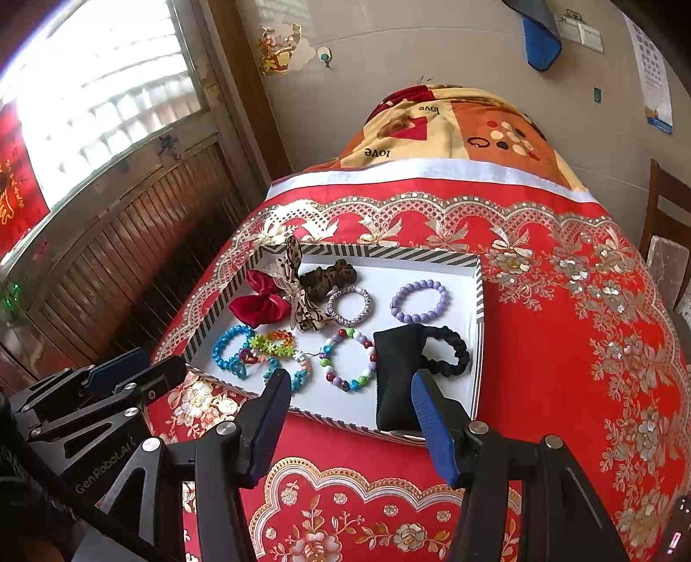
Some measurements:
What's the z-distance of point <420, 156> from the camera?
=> 46.5 cm
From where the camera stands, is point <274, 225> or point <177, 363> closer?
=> point <177, 363>
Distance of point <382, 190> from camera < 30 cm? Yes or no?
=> no
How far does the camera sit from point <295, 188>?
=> 53.6 cm
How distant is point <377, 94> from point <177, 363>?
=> 79.9 cm
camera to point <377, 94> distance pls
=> 63.8 cm
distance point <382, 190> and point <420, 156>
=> 10.7 cm
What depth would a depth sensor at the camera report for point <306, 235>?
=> 47.3 cm
